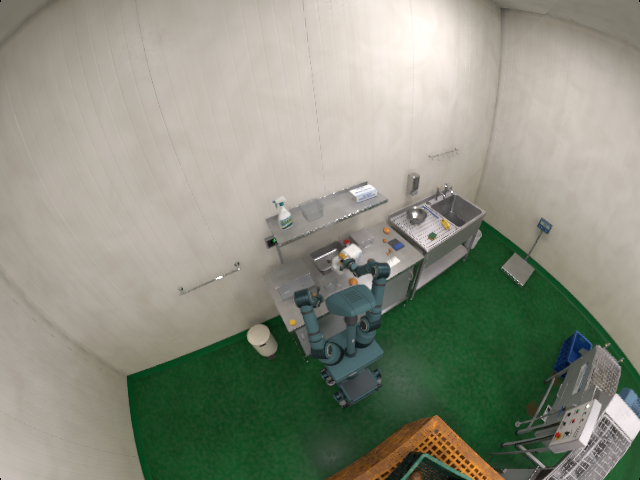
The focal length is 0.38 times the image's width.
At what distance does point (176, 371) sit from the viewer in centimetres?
229.5

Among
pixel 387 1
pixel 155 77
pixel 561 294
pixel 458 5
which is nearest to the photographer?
pixel 155 77

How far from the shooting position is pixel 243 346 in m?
2.559

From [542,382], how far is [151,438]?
460.1cm

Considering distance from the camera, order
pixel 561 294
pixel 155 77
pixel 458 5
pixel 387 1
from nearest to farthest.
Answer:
pixel 155 77 → pixel 387 1 → pixel 458 5 → pixel 561 294

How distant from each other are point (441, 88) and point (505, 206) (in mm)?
2298

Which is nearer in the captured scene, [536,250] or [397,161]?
[397,161]

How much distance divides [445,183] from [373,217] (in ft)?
3.777

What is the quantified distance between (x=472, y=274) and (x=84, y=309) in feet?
15.086

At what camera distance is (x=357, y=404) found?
197.1cm

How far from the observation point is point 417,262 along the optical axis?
2112mm

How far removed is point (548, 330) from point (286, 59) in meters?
4.110

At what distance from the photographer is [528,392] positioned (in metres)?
1.573

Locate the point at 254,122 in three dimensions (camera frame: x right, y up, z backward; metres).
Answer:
(-0.426, 0.765, -1.398)

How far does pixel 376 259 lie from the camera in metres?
2.177

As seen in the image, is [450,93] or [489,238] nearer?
[450,93]

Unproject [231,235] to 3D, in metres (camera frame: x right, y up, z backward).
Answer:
(-0.701, 0.036, -1.816)

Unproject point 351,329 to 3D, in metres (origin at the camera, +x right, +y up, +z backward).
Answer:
(0.164, -0.467, -1.190)

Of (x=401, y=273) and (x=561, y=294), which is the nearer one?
(x=401, y=273)

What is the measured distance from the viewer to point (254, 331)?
2.293 m

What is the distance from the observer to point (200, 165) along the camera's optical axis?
138.7cm

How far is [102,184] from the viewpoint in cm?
107.1

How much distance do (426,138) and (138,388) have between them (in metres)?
4.586
